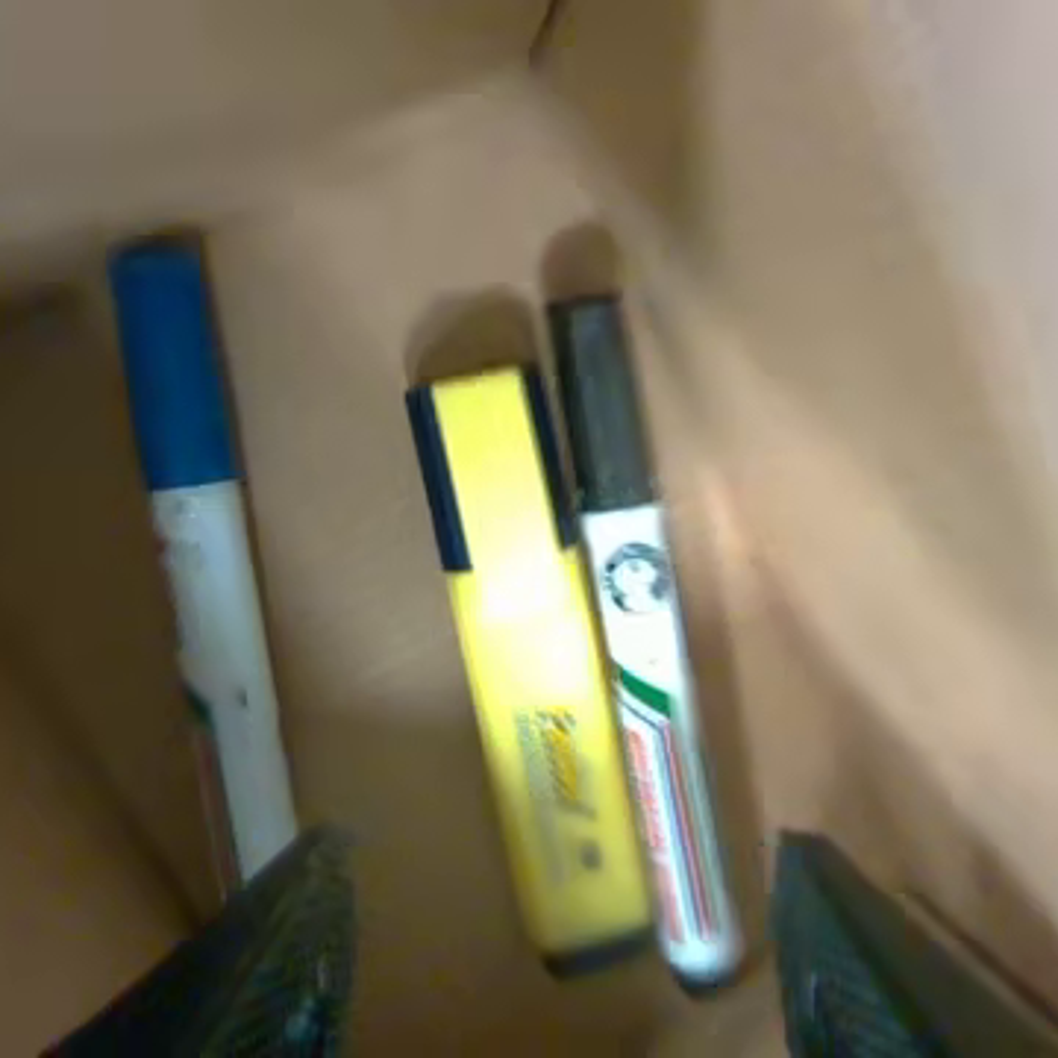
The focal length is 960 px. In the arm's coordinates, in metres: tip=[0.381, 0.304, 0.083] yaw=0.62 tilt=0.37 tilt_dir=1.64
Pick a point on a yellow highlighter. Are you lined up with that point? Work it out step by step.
Yellow highlighter: pixel (515, 677)
Spot straight below the gripper: (480, 665)
Gap right in the image: about 0.006 m
Gap up in the image: about -0.002 m
Image right, in the arm's axes = (cos(yaw), sin(yaw)) = (cos(0.62), sin(0.62)) = (0.814, 0.581)
Image up, in the arm's axes = (-sin(yaw), cos(yaw)) = (-0.581, 0.814)
Move = gap right * image right + gap up * image up = 0.006 * (0.814, 0.581) + (-0.002) * (-0.581, 0.814) = (0.006, 0.002) m
Goal = tip + move = (0.381, 0.304) + (0.006, 0.002) = (0.387, 0.306) m
Distance to move = sqrt(0.006^2 + 0.002^2) = 0.006 m
Lined up (within 0.02 m)? 0.006 < 0.02, so yes
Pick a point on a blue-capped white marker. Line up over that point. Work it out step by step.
Blue-capped white marker: pixel (201, 559)
Spot straight below the gripper: (480, 665)
Gap right in the image: about -0.048 m
Gap up in the image: about 0.021 m
Image right, in the arm's axes = (cos(yaw), sin(yaw)) = (cos(0.62), sin(0.62)) = (0.814, 0.581)
Image up, in the arm's axes = (-sin(yaw), cos(yaw)) = (-0.581, 0.814)
Move = gap right * image right + gap up * image up = -0.048 * (0.814, 0.581) + 0.021 * (-0.581, 0.814) = (-0.051, -0.011) m
Goal = tip + move = (0.381, 0.304) + (-0.051, -0.011) = (0.330, 0.293) m
Distance to move = sqrt((-0.051)^2 + (-0.011)^2) = 0.052 m
Lined up to begin with (within 0.02 m)? 0.052 >= 0.02, so no
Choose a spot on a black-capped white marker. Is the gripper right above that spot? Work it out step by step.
Black-capped white marker: pixel (639, 706)
Spot straight below the gripper: (480, 665)
Gap right in the image: about 0.030 m
Gap up in the image: about -0.009 m
Image right, in the arm's axes = (cos(yaw), sin(yaw)) = (cos(0.62), sin(0.62)) = (0.814, 0.581)
Image up, in the arm's axes = (-sin(yaw), cos(yaw)) = (-0.581, 0.814)
Move = gap right * image right + gap up * image up = 0.030 * (0.814, 0.581) + (-0.009) * (-0.581, 0.814) = (0.030, 0.010) m
Goal = tip + move = (0.381, 0.304) + (0.030, 0.010) = (0.411, 0.314) m
Distance to move = sqrt(0.030^2 + 0.010^2) = 0.032 m
Lined up (within 0.02 m)? 0.032 >= 0.02, so no
